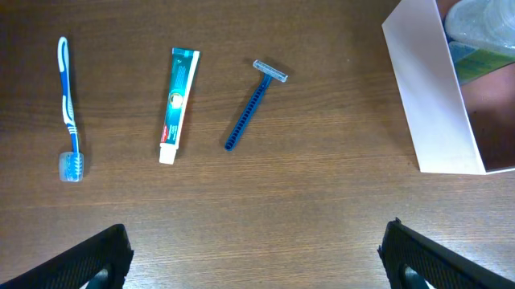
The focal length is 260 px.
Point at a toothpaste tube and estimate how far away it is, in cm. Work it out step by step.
Pixel: (185, 57)
Edges: (168, 163), (186, 49)
Size in pixels = √((186 - 168)² + (163 - 49)²) = 115 px
Actual size ≈ 14.4 cm
Depth = focal length × actual size / size in pixels = 260 × 14.4 / 115 = 32.6 cm
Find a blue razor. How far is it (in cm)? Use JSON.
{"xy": [272, 73], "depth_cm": 31.6}
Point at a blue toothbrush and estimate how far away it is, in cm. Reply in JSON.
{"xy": [70, 157], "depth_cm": 31.7}
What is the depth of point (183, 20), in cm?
34.0
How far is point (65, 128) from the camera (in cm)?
33.4
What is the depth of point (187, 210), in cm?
31.7
